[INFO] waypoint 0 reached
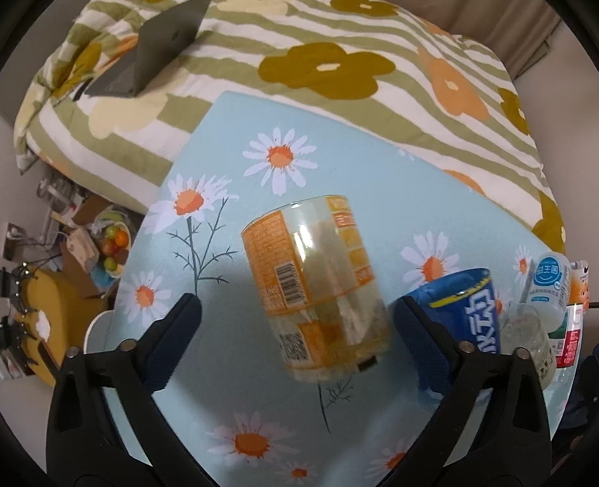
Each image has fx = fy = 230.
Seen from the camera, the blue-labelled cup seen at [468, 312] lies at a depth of 9.5 cm.
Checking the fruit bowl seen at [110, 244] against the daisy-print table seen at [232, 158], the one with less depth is the daisy-print table.
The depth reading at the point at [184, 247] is 14.3 cm.
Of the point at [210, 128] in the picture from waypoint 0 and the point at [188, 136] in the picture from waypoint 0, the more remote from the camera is the point at [188, 136] in the picture from waypoint 0.
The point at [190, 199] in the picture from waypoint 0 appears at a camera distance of 14.9 cm.
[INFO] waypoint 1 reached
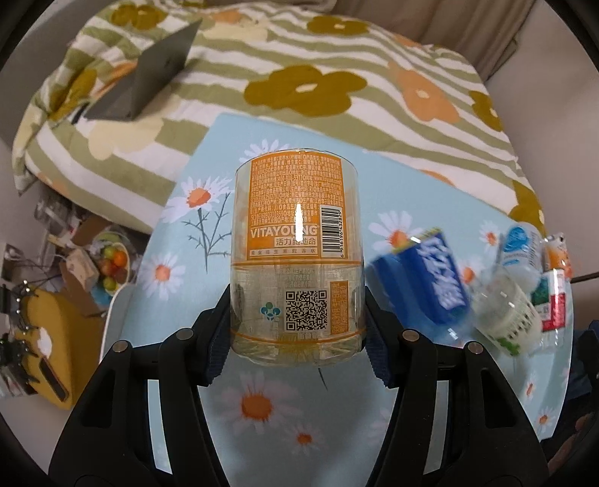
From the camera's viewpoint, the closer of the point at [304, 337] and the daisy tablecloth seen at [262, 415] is the point at [304, 337].
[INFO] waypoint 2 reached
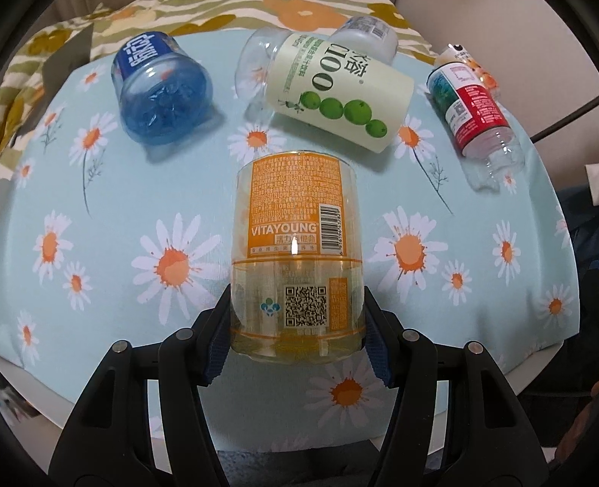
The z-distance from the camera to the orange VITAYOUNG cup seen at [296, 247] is 7.7 cm.
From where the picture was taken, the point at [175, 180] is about 13.7 cm away.
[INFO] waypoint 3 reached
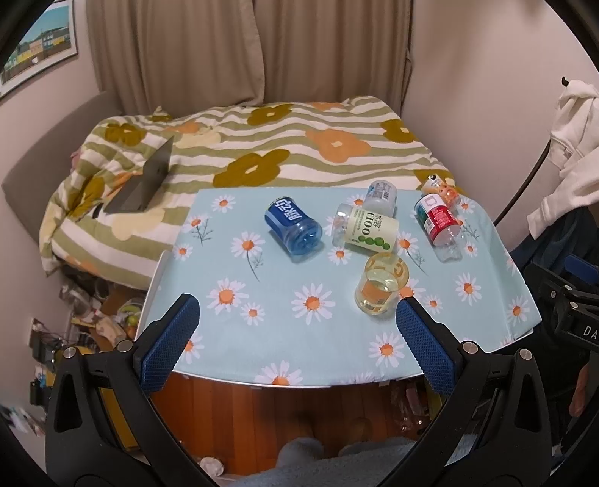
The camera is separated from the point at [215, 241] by 41.6 cm.
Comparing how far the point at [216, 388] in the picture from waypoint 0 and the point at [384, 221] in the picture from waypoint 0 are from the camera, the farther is the point at [384, 221] in the picture from waypoint 0.
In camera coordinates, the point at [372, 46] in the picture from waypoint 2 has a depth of 12.3 cm.
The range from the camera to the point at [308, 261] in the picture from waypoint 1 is 7.7 cm.
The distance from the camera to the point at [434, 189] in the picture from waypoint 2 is 16.5 cm.
